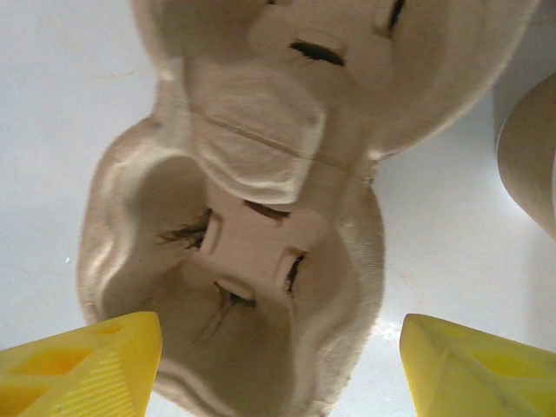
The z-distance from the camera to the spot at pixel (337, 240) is 4 inches.
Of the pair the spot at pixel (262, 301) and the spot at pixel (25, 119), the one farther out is the spot at pixel (25, 119).
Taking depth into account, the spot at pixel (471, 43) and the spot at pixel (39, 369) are 5 inches apart.
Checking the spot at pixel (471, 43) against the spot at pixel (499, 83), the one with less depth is the spot at pixel (471, 43).
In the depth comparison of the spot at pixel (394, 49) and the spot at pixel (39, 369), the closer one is the spot at pixel (39, 369).
